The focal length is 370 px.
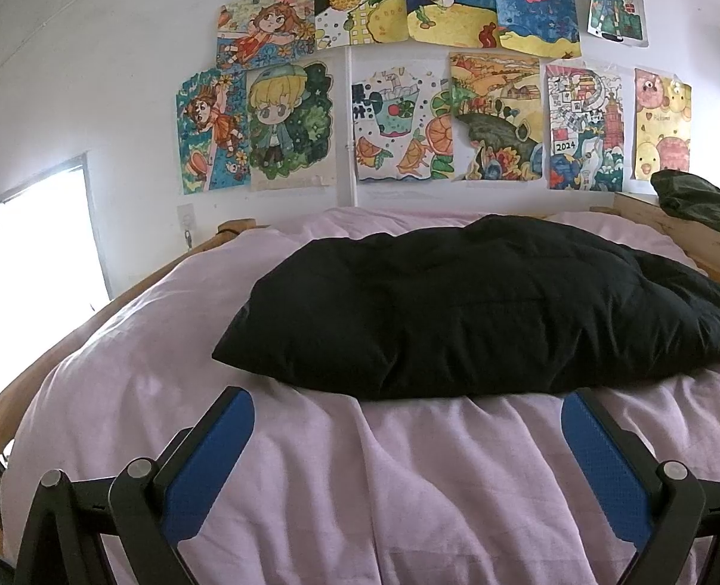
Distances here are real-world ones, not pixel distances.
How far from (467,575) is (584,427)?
0.446 ft

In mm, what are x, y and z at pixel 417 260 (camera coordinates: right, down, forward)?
(52, -29, 329)

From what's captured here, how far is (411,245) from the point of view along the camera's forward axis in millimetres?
353

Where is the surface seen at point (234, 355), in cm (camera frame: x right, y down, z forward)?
(-9.3, 4.6, 25.6)

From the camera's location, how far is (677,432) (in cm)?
19.3

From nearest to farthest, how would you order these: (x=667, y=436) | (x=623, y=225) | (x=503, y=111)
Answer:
1. (x=667, y=436)
2. (x=623, y=225)
3. (x=503, y=111)

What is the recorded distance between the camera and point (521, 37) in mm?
747

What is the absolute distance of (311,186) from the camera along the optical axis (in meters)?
0.972

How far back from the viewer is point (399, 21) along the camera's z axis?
0.763 meters

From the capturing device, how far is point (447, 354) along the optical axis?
0.803ft

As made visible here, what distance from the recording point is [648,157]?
820 mm

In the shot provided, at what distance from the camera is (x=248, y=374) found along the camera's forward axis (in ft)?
0.940

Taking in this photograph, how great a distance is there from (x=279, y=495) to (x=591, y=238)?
0.394 m

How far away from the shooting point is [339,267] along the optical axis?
0.338m

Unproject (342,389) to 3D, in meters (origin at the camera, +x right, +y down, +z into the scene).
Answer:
(-0.013, 0.070, 0.258)

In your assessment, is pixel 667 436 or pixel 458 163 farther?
pixel 458 163

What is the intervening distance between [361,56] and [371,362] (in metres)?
0.891

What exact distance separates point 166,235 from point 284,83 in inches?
23.80

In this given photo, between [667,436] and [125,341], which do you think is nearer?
[667,436]

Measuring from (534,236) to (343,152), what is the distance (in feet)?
2.351

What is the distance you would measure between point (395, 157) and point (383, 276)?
697mm

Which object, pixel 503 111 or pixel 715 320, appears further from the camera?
pixel 503 111

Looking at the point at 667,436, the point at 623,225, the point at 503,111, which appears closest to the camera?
the point at 667,436
